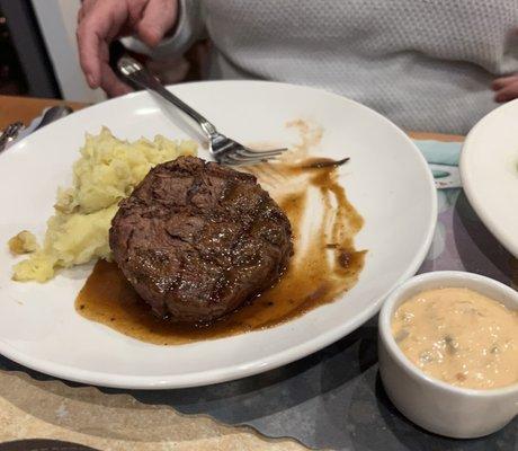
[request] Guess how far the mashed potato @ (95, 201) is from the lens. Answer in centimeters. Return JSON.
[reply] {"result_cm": 52.0}
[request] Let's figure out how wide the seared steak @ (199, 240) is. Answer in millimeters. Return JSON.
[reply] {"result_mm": 96}
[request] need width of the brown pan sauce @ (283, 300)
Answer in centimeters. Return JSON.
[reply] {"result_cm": 8.5}
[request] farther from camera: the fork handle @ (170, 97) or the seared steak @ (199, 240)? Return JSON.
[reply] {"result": "fork handle"}
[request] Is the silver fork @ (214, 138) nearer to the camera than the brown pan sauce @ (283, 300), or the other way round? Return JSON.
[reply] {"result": "brown pan sauce"}
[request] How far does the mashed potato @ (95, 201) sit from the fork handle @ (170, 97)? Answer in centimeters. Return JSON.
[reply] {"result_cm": 11.4}
